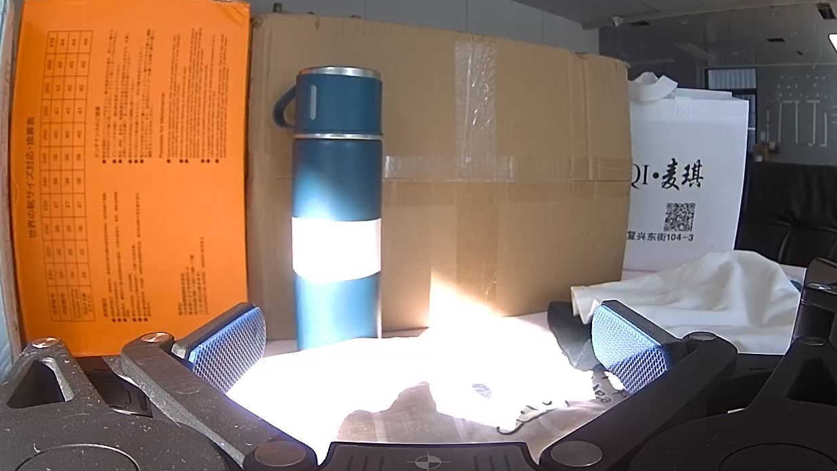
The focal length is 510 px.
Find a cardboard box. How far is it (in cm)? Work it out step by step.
Location: (505, 140)
Edge pixels: (439, 30), (439, 323)
Size in the image = 323 - 30 = 293 px
Real size ≈ 27.4 cm
Distance = focal length × real size / size in the image = 510 × 27.4 / 293 = 47.7 cm
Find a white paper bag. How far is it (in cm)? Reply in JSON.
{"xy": [689, 137], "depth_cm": 60.5}
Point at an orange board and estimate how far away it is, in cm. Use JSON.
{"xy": [129, 103], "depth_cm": 32.8}
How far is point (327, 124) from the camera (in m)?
0.330
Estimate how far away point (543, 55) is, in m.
0.497
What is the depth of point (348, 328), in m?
0.345
